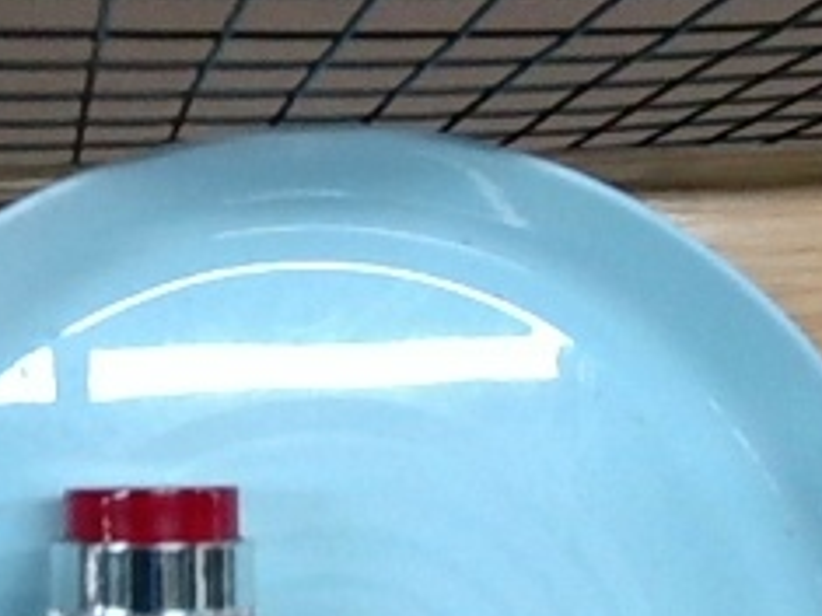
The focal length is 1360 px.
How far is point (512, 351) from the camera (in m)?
0.225
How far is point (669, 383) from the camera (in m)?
0.227
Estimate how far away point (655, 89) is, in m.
0.216
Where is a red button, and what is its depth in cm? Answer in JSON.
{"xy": [190, 509], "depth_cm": 19.1}
